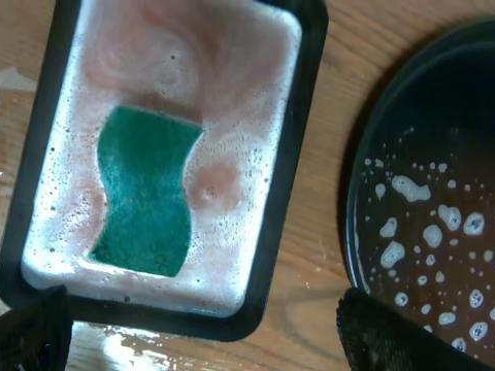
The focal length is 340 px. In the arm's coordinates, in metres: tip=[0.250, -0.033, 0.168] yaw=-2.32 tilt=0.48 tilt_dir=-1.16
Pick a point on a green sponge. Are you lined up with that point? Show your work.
Green sponge: at (147, 191)
Going straight down, the gripper lands at: (159, 223)
Error right in the image ≈ -0.009 m
Error up in the image ≈ 0.026 m
Image right, in the arm's axes = (cos(yaw), sin(yaw)) = (cos(-2.32), sin(-2.32)) = (-0.681, -0.732)
Image up, in the arm's axes = (-sin(yaw), cos(yaw)) = (0.732, -0.681)
Move = error right · image right + error up · image up = -0.009 · (-0.681, -0.732) + 0.026 · (0.732, -0.681) = (0.025, -0.011) m
Target = tip + move = (0.250, -0.033) + (0.025, -0.011) = (0.275, -0.044) m
Length of the move = √(0.025² + (-0.011)²) = 0.027 m
Lined up (within 0.02 m)? 0.027 ≥ 0.02, so no
